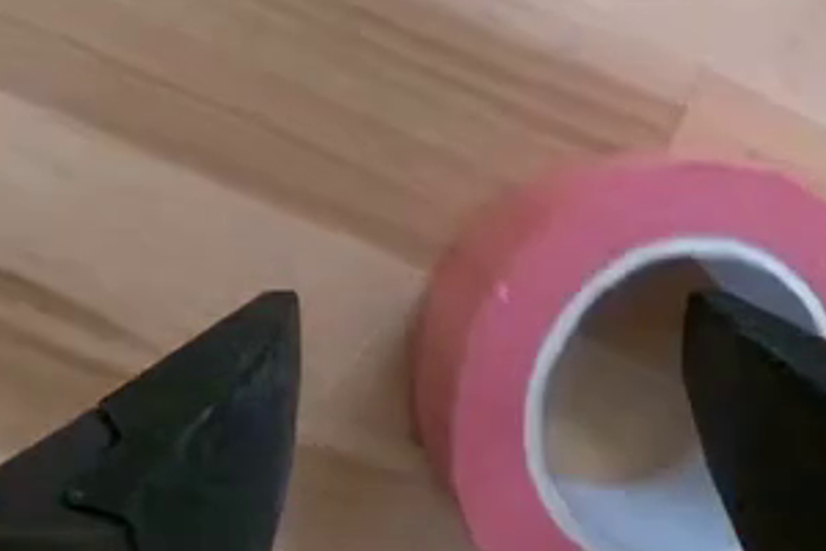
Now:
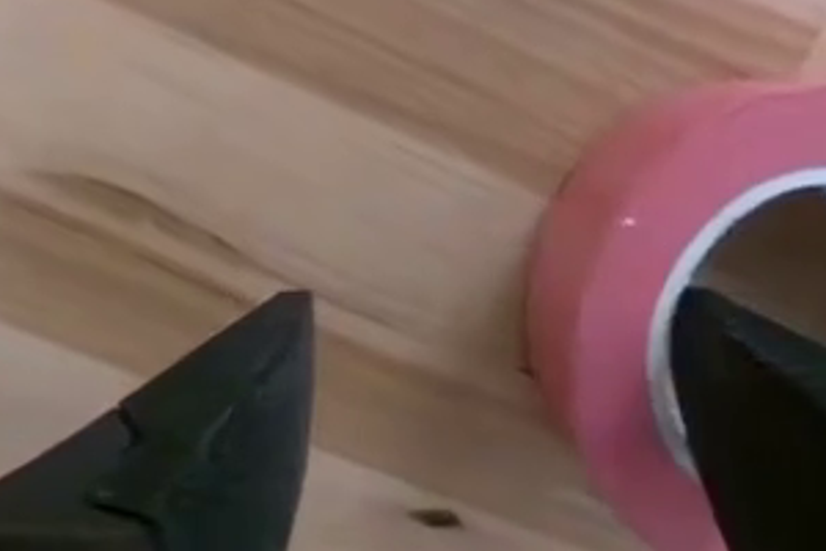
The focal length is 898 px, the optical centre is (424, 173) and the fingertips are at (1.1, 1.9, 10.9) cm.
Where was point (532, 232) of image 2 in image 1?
[415, 306]
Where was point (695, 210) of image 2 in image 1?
[568, 279]
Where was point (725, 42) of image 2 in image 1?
[596, 121]
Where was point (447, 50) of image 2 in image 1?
[330, 131]
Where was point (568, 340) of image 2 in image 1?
[450, 409]
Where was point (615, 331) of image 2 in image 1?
[494, 399]
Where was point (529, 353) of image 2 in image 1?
[417, 422]
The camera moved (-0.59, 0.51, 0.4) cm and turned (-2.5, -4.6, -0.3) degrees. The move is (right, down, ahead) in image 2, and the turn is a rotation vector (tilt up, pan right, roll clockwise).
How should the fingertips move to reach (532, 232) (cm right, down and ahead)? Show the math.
In image 1: (415, 306)
Lens distortion: small
Corrected for the turn = (415, 306) rotated by (2.5, 4.6, 0.3) degrees = (486, 267)
Parallax in x = 486 - 532 = -46 px
Pixels from centre = 486 - 424 = 62 px
Depth = (focal length × move right - pixels from centre × move ahead) / parallax = (898 × (-0.59) - 62 × 0.4) / (-46) = (-529.82 - 24.8) / (-46) = -554.62 / (-46) = 12.1 cm
Right of the camera = (x - centre x) × depth / focal length = (532 - 424) × 12.1 / 898 = 1.5 cm
Down from the camera = (y - centre y) × depth / focal length = (232 - 173) × 12.1 / 898 = 0.8 cm
Offset = (right, down, depth) - fingertips = (1.5, 0.8, 12.1) - (1.1, 1.9, 10.9) = (0.4, -1.1, 1.2) cm
If I closed now, would that point be between the fingertips? maybe
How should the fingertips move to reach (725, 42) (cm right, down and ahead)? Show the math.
In image 1: (596, 121)
Lens distortion: small
Corrected for the turn = (596, 121) rotated by (2.5, 4.6, 0.3) degrees = (673, 81)
Parallax in x = 673 - 725 = -52 px
Pixels from centre = 673 - 424 = 249 px
Depth = (focal length × move right - pixels from centre × move ahead) / parallax = (898 × (-0.59) - 249 × 0.4) / (-52) = (-529.82 - 99.6) / (-52) = -629.42 / (-52) = 12.1 cm
Right of the camera = (x - centre x) × depth / focal length = (725 - 424) × 12.1 / 898 = 4.1 cm
Down from the camera = (y - centre y) × depth / focal length = (42 - 173) × 12.1 / 898 = -1.8 cm
Offset = (right, down, depth) - fingertips = (4.1, -1.8, 12.1) - (1.1, 1.9, 10.9) = (3.0, -3.7, 1.2) cm
If I closed now, would that point be between the fingertips? no
